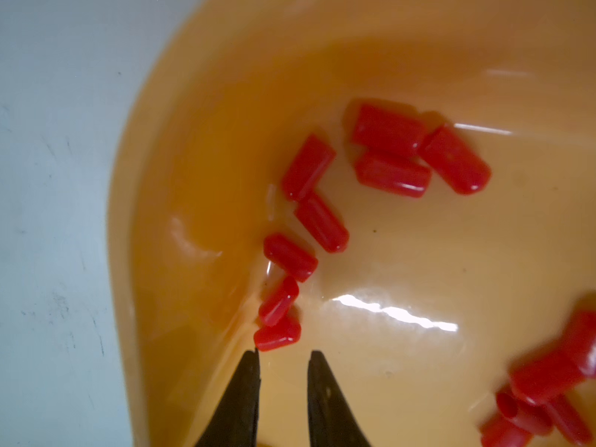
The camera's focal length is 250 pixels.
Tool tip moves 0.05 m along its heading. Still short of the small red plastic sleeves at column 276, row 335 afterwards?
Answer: No.
